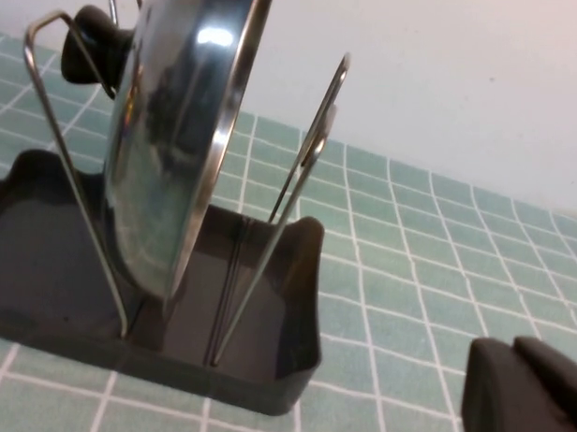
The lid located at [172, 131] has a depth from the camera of 19 centimeters.
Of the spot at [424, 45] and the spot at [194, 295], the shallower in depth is the spot at [194, 295].
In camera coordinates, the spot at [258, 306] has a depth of 38 centimeters.
